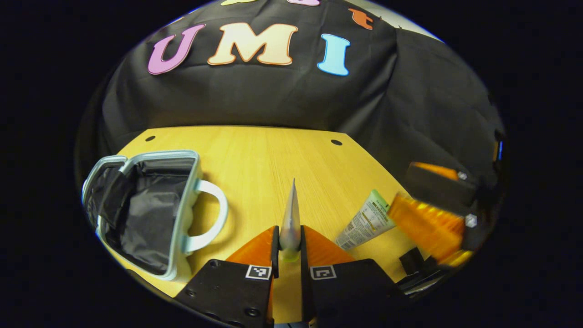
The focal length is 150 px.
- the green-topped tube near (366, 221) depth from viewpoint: 6 inches.
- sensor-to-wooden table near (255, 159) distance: 16 inches.
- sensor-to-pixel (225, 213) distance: 7 inches.
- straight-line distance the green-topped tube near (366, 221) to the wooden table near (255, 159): 13 inches.
